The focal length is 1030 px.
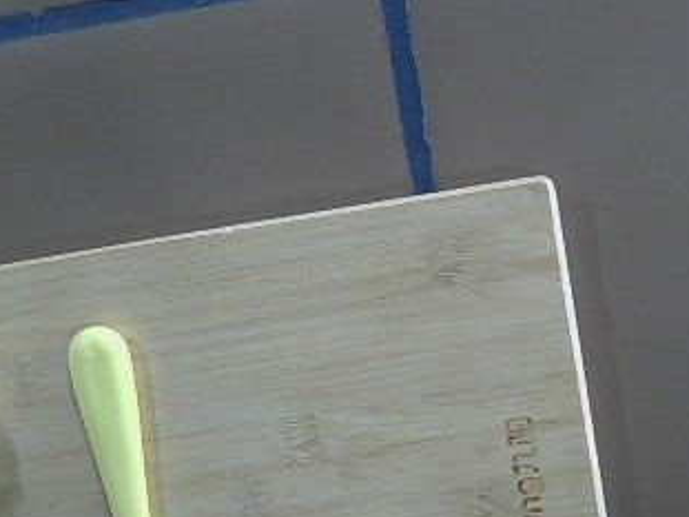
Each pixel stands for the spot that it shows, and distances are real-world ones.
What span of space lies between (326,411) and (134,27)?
0.161m

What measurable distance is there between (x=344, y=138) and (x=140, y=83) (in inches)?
3.14

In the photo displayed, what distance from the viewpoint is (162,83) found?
0.404 metres

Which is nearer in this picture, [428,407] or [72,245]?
[428,407]

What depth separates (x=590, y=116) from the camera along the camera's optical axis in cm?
37.7

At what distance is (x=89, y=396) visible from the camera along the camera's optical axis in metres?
0.388

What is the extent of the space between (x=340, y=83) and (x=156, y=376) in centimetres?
12.8

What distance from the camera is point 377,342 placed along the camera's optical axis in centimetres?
37.8

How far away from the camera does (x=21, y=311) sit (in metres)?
0.400

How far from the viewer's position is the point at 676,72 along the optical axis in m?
0.371

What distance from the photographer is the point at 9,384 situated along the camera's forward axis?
401 mm

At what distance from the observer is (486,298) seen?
0.370 meters

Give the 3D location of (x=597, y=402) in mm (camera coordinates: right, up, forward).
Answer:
(95, -54, 380)

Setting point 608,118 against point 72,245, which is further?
point 72,245

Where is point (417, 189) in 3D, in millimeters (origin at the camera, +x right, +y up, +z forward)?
(28, 26, 389)

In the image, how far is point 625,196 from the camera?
37.6cm

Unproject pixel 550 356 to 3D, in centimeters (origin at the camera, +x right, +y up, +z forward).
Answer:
(7.4, -3.5, 36.7)

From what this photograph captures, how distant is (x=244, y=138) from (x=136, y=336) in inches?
3.30

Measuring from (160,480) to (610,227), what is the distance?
0.632 feet

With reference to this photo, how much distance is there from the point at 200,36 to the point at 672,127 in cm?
17.9

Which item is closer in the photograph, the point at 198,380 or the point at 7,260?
the point at 198,380
